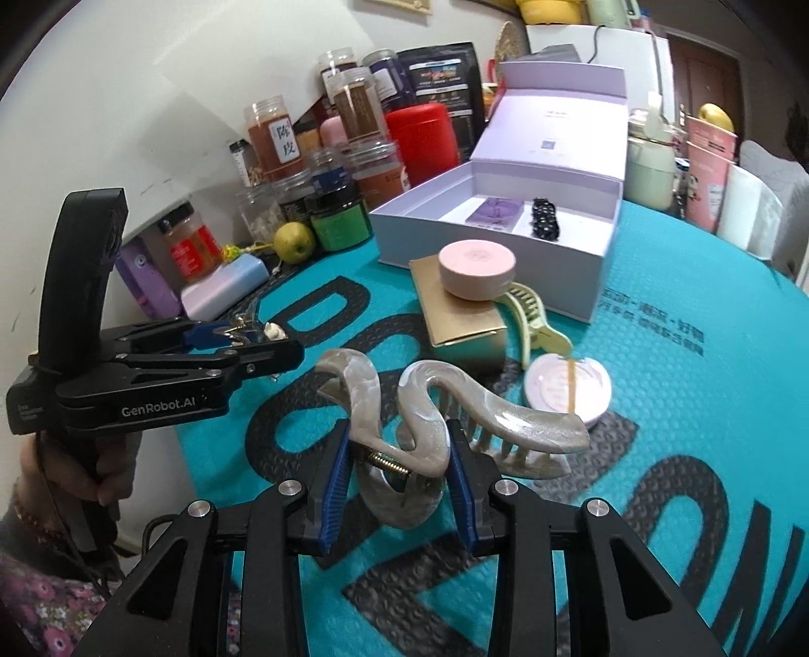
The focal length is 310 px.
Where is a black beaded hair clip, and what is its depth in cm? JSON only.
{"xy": [546, 227], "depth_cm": 28.2}
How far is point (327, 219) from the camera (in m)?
0.345
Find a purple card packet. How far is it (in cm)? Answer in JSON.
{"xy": [495, 213], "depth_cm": 32.7}
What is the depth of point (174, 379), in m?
0.101
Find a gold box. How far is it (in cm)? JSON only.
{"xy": [467, 331], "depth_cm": 17.5}
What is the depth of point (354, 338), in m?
0.251
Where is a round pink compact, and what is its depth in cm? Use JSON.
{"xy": [476, 268], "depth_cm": 17.9}
